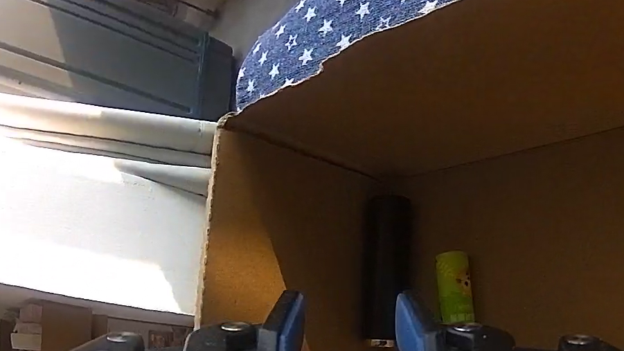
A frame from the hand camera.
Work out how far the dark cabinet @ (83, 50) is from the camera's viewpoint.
120.1 cm.
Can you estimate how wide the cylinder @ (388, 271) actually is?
2.7 cm.
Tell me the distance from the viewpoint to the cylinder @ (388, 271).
27.9 cm.
